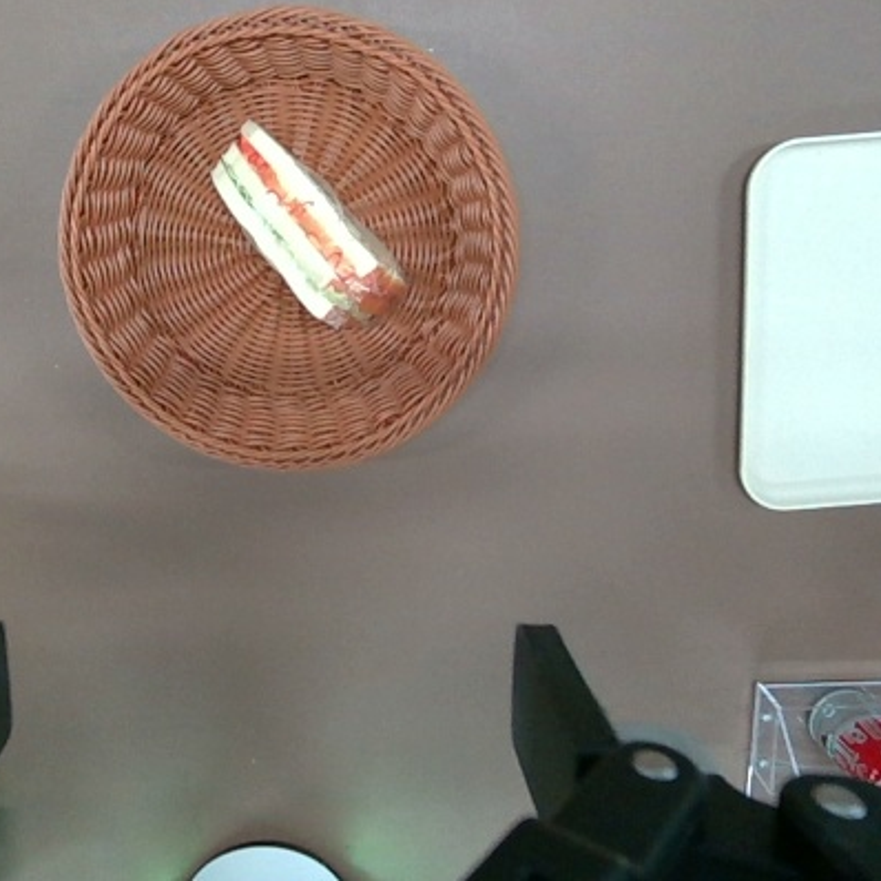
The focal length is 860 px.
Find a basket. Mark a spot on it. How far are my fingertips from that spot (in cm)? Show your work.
Where the fingertips would meet: pixel (267, 636), depth ~ 16.3 cm
Basket: pixel (149, 337), depth ~ 59.8 cm
Ahead = object depth - fingertip depth = 59.8 - 16.3 = 43.5 cm
Right of the fingertips ~ -11.4 cm
Down from the fingertips ~ -6.9 cm
Total distance = sqrt(ahead**2 + right**2 + down**2) = sqrt(43.5**2 + (-11.4)**2 + (-6.9)**2) = 45.5 cm
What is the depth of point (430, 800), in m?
0.70
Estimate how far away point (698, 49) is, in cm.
56.4
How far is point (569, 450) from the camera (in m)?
0.63
